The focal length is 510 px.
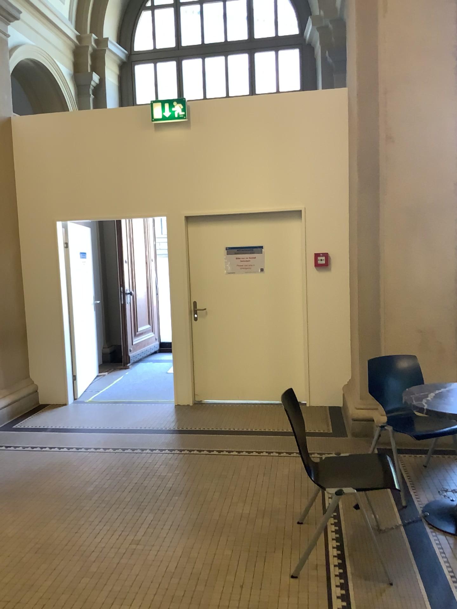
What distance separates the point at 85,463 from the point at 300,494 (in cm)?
166

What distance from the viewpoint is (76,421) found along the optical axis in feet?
15.9

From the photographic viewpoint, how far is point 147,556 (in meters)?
2.65

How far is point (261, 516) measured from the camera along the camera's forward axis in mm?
3025

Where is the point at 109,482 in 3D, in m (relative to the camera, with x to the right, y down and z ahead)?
(-0.82, 1.29, 3.54)

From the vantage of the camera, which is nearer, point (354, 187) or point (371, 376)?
point (371, 376)

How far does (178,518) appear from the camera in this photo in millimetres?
3025

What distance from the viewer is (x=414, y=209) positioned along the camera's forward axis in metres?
3.94

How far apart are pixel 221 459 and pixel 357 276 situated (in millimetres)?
1864

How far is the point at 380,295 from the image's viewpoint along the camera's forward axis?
4.17 metres

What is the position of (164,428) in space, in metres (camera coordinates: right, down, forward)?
(-0.57, 1.18, 4.61)

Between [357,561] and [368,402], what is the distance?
6.00 feet

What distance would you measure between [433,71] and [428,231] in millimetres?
1192

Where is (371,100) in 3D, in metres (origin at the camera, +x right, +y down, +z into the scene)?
(1.15, -1.58, 4.04)

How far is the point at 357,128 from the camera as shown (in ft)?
13.8

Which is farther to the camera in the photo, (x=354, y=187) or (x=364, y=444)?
(x=354, y=187)

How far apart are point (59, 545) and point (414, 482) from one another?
2.22 m

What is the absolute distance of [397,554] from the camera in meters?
2.57

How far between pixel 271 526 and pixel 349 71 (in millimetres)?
3552

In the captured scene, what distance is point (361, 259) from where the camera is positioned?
13.9 feet
